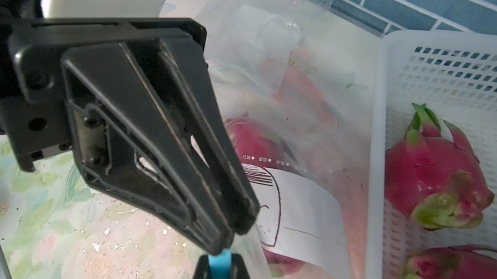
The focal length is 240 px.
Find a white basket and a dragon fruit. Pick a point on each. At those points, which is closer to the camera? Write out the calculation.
White basket: at (478, 77), depth: about 32.4 cm
Dragon fruit: at (436, 189), depth: about 23.9 cm
Depths: 23.9 < 32.4
Answer: dragon fruit
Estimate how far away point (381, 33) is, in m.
0.452
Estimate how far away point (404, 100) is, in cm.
37.1
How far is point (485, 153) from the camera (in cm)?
33.4
